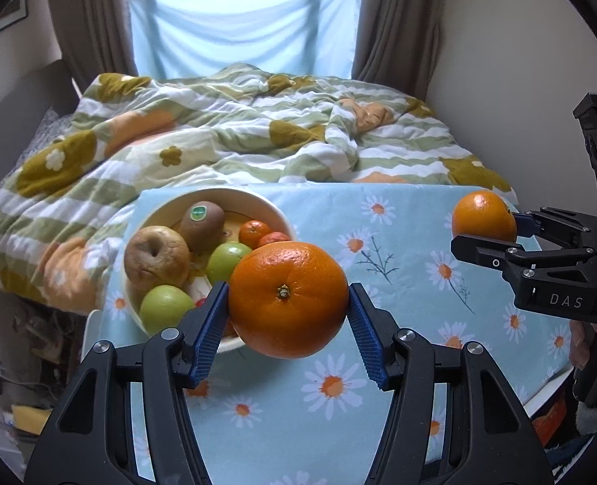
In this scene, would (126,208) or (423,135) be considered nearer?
(126,208)

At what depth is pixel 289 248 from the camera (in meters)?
0.11

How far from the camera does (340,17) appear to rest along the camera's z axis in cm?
94.3

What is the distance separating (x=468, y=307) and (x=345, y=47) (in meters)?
1.50

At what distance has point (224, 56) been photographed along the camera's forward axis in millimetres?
1062

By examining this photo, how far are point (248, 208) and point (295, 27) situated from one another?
1330mm

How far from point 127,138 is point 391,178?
31.85 inches

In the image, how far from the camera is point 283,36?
1.02 m

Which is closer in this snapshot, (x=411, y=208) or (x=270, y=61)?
(x=411, y=208)

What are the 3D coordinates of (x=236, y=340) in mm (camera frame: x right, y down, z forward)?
(-53, 86, 200)

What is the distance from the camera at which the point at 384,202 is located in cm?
35.0

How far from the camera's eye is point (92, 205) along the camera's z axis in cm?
49.6

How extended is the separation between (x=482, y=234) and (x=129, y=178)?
0.73 m

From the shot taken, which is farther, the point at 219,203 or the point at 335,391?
the point at 219,203

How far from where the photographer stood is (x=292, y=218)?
0.32m

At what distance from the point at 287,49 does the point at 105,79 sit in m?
0.99

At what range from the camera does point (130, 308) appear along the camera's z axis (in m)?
0.20

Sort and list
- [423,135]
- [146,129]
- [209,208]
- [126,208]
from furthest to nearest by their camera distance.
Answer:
[423,135], [146,129], [126,208], [209,208]

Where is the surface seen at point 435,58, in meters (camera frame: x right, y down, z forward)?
(0.768, -0.977, 0.910)

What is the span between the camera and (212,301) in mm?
93

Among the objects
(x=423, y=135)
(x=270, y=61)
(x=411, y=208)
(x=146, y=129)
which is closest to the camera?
(x=411, y=208)

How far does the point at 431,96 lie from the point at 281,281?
1496mm

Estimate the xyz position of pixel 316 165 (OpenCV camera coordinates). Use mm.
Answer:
(42, -174, 546)
